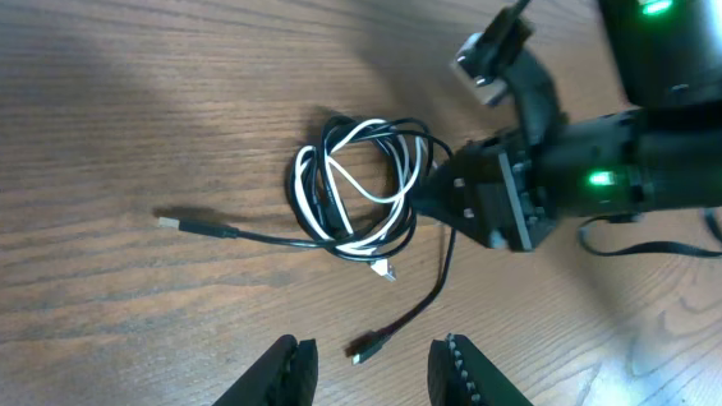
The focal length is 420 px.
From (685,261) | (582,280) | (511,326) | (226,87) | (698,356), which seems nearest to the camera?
(226,87)

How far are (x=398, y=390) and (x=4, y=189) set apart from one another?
274 millimetres

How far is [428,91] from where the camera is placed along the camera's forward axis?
0.401 metres

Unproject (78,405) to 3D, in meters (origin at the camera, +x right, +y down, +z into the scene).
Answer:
(-0.146, 0.105, 0.215)

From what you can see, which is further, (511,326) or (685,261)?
(685,261)

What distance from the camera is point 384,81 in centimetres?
37.6

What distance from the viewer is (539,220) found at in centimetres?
24.3

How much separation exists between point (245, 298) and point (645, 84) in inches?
9.70

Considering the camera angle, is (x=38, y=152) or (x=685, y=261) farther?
(x=685, y=261)

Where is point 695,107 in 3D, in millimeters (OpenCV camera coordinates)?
(153, -44, 184)

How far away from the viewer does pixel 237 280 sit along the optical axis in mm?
270

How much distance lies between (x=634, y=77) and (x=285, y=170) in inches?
8.63

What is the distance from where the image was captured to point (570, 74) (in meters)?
0.541

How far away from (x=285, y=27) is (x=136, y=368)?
265 millimetres

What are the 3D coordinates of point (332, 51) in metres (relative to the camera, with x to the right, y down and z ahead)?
(-0.024, -0.128, 0.356)

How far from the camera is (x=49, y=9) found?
25.8cm

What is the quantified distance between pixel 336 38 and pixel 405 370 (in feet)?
0.918

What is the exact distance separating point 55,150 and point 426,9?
0.351 m

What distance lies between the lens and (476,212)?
0.259 metres

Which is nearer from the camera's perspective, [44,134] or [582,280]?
[44,134]

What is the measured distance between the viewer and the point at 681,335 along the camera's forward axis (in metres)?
0.520

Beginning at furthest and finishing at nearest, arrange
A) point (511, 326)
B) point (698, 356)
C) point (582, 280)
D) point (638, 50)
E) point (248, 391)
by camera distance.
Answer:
point (698, 356)
point (582, 280)
point (511, 326)
point (638, 50)
point (248, 391)

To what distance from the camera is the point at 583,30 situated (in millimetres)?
590
